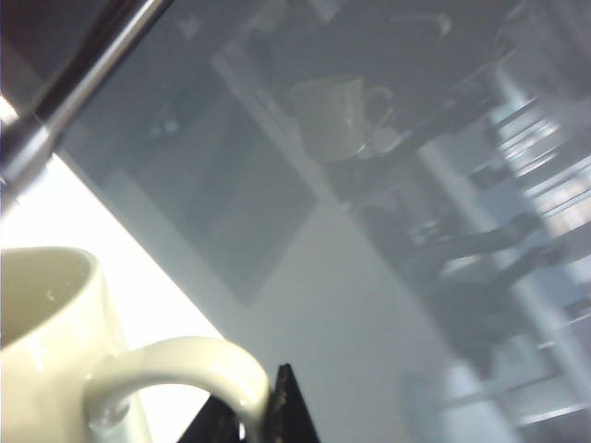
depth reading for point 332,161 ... 32 cm.
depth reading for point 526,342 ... 35 cm.
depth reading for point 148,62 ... 32 cm.
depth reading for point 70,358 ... 8 cm.
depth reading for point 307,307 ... 39 cm.
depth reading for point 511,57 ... 27 cm.
